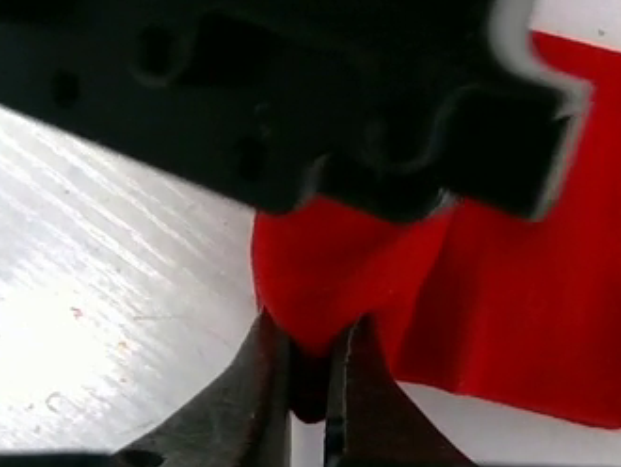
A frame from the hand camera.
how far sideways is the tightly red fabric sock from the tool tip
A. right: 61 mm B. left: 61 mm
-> A. right: 61 mm
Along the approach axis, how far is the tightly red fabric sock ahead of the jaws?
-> 6 mm
